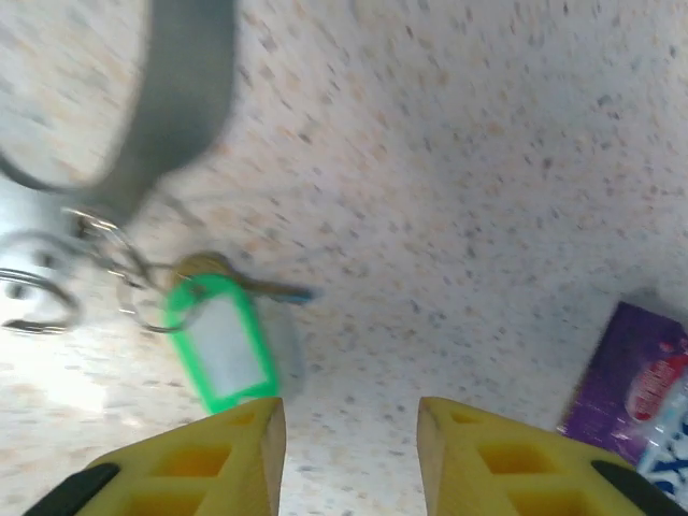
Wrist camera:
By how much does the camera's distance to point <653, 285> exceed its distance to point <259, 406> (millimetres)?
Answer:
99 millimetres
